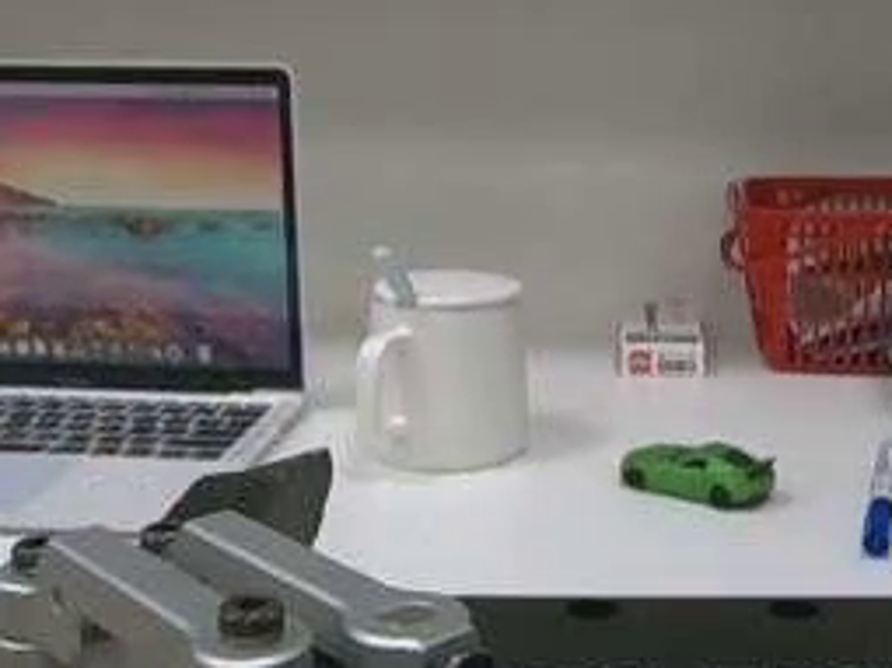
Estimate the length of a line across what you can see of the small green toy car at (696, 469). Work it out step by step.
Actual span ≈ 8.0 cm
Edges: (628, 453), (771, 488)
Span in the image = √((771 - 628)² + (488 - 453)²) = 147 px
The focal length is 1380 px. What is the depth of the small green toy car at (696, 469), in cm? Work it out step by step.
Distance from the camera = focal length · actual span / span in the image = 1380 · 8.0 / 147 = 75.1 cm
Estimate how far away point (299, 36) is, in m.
1.108
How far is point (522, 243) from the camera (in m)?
1.114
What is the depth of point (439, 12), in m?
1.097
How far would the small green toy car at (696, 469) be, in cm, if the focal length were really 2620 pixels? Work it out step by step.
Distance from the camera = focal length · actual span / span in the image = 2620 · 8.0 / 147 = 142.6 cm
